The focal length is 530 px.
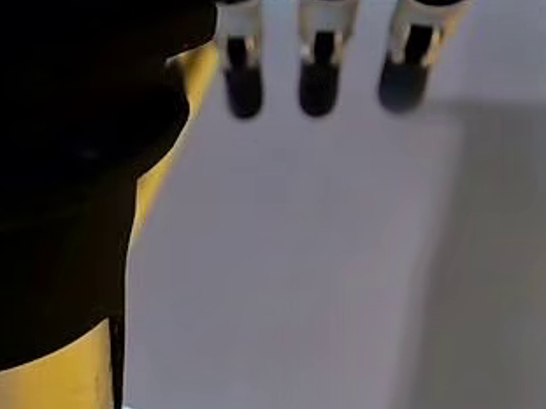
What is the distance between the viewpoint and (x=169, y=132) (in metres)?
0.070

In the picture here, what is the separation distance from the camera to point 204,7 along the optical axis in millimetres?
65

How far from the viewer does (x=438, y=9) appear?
13.2 cm

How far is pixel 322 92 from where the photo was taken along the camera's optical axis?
17.1 cm

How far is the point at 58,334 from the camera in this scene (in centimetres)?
7.7

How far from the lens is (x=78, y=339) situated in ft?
0.263

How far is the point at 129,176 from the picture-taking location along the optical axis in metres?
0.068

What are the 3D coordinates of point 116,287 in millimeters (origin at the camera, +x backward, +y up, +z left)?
(-81, -13, 24)

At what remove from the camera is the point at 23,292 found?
7.0cm

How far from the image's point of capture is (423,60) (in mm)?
161
